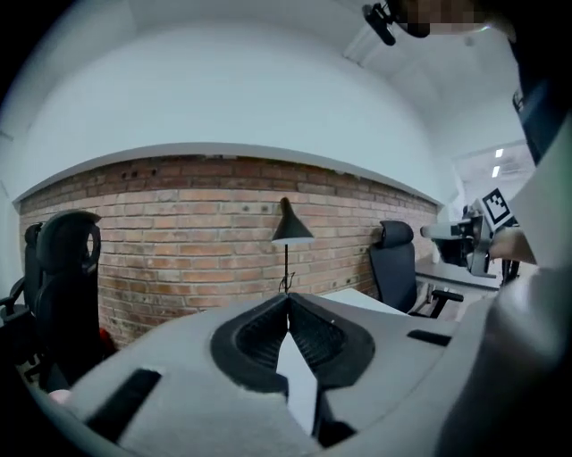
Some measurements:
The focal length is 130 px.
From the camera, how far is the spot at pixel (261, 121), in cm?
47.0 centimetres.
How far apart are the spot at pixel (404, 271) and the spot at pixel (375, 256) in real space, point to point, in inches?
~12.1 inches
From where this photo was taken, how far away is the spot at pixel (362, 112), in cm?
About 67.6 centimetres from the camera.
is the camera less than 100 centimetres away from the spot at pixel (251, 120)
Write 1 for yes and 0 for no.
1
